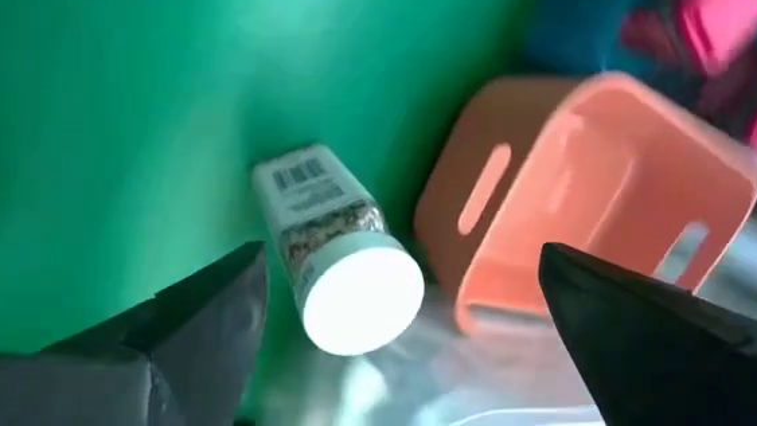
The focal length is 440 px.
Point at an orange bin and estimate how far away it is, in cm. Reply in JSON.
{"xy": [593, 198], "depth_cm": 33.2}
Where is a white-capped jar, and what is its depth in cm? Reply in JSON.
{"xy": [335, 258], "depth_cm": 14.3}
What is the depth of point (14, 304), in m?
0.201
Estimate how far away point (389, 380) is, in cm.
18.4
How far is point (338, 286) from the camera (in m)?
0.142
